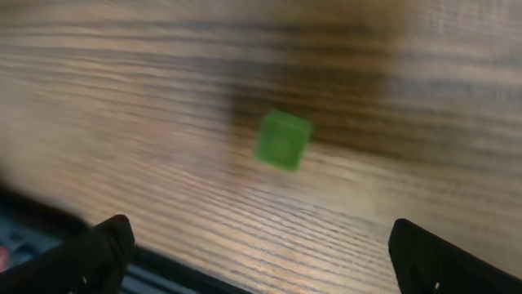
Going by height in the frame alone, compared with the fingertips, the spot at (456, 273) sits lower.
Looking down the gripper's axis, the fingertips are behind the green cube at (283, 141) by 6 cm.
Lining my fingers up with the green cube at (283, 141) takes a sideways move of 1 cm right.
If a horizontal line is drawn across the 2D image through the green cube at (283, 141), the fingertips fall below it.
